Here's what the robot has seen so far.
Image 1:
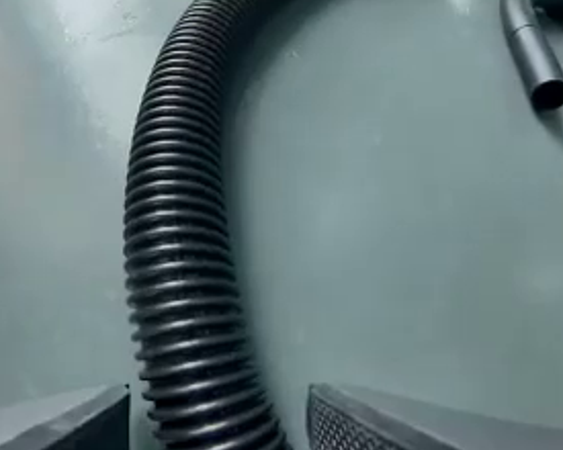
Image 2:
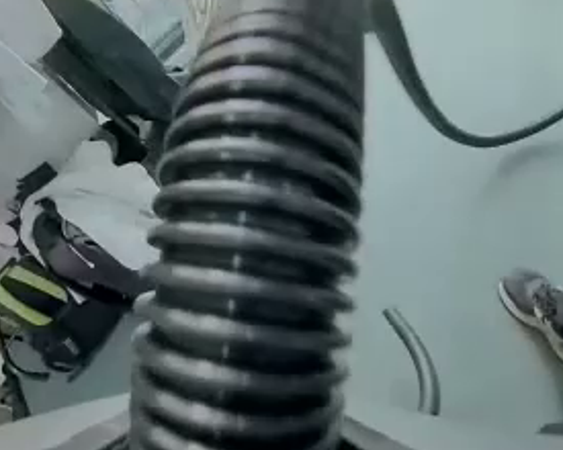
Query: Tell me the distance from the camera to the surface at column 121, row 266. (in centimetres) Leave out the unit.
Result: 77.1
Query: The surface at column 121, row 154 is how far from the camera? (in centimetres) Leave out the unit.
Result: 106.7
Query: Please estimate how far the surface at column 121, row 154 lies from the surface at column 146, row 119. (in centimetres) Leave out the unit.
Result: 19.5
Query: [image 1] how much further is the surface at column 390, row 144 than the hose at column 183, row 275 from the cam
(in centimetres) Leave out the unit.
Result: 5.3
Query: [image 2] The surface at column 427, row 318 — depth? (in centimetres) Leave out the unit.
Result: 76.5
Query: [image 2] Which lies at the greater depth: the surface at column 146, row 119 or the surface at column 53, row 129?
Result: surface at column 146, row 119
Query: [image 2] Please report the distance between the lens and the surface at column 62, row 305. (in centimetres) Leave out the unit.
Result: 80.8
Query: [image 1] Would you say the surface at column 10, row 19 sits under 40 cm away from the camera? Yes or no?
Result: Yes
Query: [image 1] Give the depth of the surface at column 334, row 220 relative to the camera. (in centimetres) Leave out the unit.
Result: 14.3
